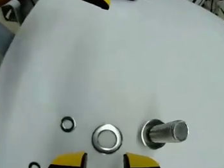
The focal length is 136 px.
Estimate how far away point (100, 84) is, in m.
0.174
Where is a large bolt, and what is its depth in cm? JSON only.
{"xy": [165, 133], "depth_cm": 10.3}
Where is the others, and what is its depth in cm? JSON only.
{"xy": [67, 124], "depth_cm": 15.7}
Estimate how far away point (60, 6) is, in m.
0.227
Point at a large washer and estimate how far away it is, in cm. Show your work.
Position in the image: (107, 138)
Opposite edges: (92, 139), (122, 139)
Size in pixels = 122 − 92 = 30 px
Real size ≈ 3.5 cm
Depth = focal length × real size / size in pixels = 136 × 3.5 / 30 = 15.9 cm
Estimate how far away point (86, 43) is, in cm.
19.5
